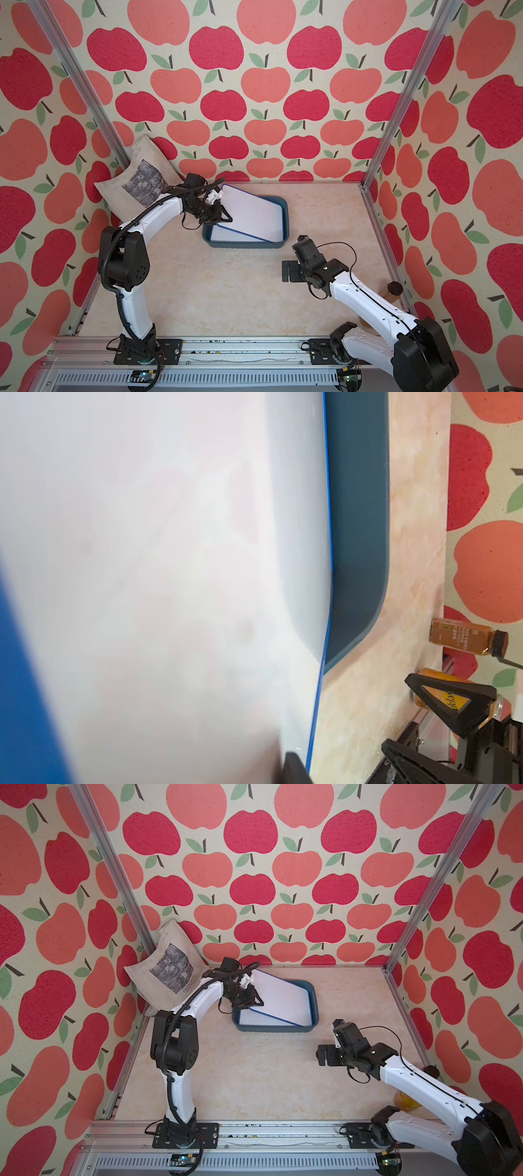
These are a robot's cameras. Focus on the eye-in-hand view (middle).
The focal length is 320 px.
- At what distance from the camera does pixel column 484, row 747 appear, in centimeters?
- Maybe 31.7 centimeters.
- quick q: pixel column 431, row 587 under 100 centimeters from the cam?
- yes
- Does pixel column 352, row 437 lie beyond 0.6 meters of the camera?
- no
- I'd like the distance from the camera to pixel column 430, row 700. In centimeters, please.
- Somewhere near 35.8 centimeters.
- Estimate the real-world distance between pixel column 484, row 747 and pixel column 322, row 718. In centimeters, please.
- 14.9 centimeters or so.
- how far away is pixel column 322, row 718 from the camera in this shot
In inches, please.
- The depth is 14.7 inches.
